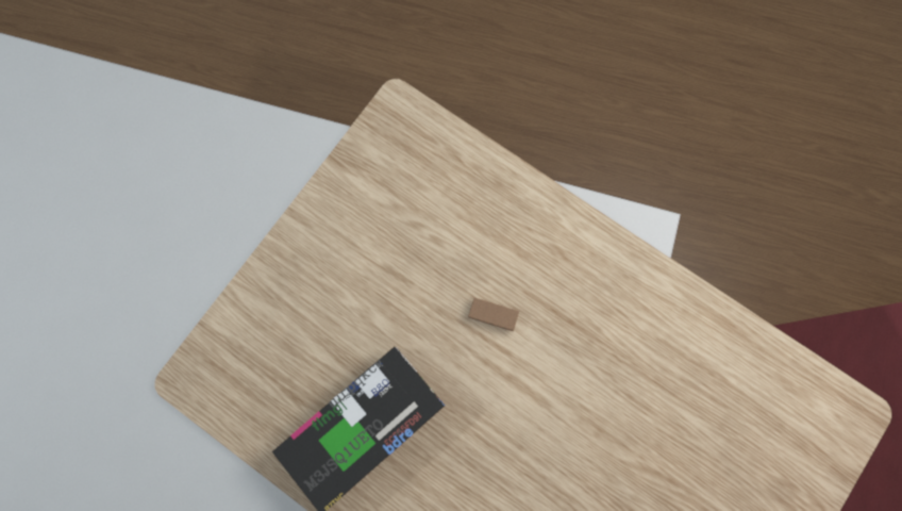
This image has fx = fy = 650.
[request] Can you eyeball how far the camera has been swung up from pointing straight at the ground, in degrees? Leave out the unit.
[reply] 11
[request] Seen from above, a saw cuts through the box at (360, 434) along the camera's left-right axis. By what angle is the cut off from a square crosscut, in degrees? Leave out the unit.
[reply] 52
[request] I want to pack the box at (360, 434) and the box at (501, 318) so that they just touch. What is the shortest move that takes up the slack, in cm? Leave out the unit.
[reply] 7.9
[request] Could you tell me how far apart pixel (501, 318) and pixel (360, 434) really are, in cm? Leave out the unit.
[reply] 18.8
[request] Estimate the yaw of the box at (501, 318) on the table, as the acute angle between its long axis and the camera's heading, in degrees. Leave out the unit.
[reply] 70
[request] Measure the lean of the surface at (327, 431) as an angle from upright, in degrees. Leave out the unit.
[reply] 90
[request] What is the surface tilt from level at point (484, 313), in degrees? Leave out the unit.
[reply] 0
